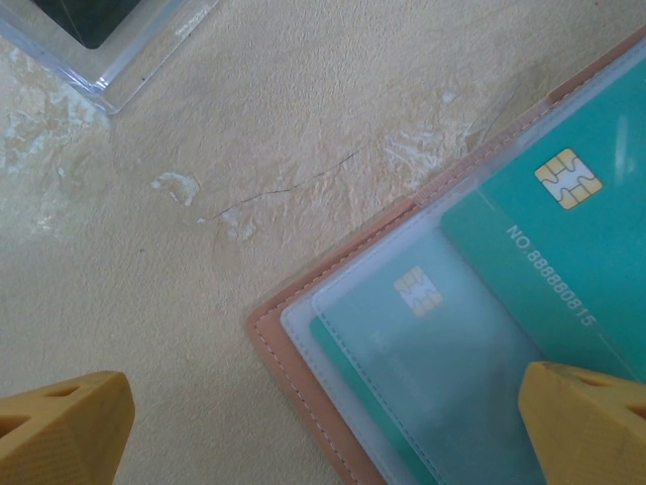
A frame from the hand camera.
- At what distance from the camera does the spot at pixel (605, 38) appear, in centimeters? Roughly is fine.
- 11 cm.
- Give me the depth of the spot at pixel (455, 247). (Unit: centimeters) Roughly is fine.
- I'd say 10 cm.
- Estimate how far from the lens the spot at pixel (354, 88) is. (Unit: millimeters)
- Maybe 115 mm.
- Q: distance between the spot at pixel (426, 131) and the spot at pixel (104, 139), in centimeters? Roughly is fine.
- About 10 cm apart.
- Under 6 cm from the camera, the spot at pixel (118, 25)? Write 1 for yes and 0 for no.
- 0
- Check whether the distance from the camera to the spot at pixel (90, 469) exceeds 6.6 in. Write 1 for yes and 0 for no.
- 0
